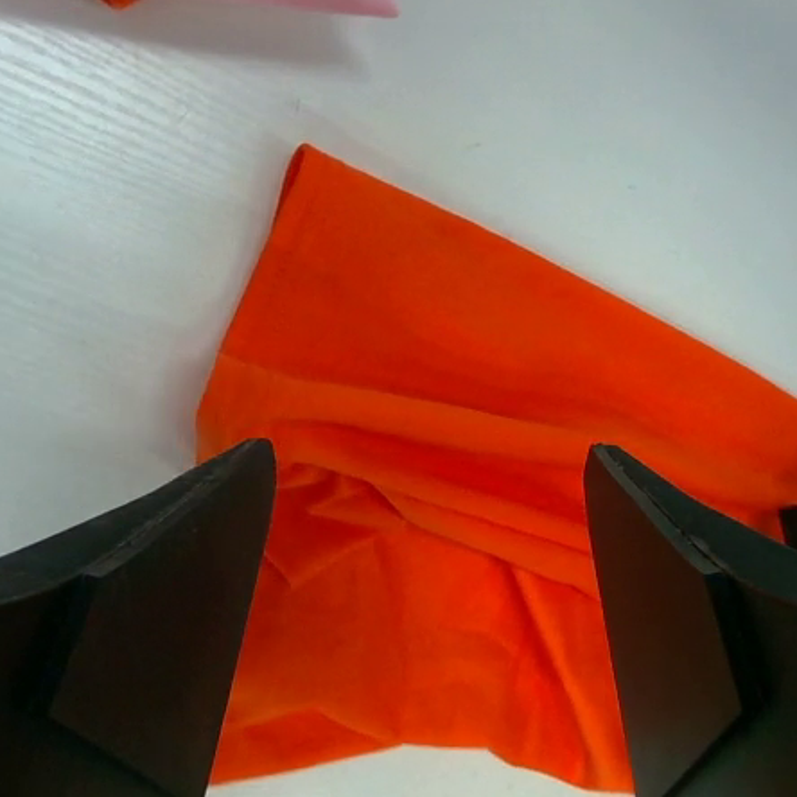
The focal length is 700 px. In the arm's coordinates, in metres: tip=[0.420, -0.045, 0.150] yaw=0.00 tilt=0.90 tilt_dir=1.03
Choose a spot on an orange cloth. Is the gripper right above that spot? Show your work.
Orange cloth: pixel (433, 376)
Where the gripper would land: (263, 387)
Error right in the picture ≈ 0.072 m
Error up in the picture ≈ -0.003 m
Picture right, in the arm's axes = (cos(yaw), sin(yaw)) = (cos(0.00), sin(0.00)) = (1.000, 0.000)
Picture up, in the arm's axes = (-sin(yaw), cos(yaw)) = (0.000, 1.000)
Move = error right × picture right + error up × picture up = 0.072 × (1.000, 0.000) + (-0.003) × (0.000, 1.000) = (0.072, -0.003) m
Goal = tip + move = (0.420, -0.045) + (0.072, -0.003) = (0.492, -0.048) m
Distance to move = √(0.072² + (-0.003)²) = 0.072 m
Lined up (within 0.02 m)? 0.072 ≥ 0.02, so no
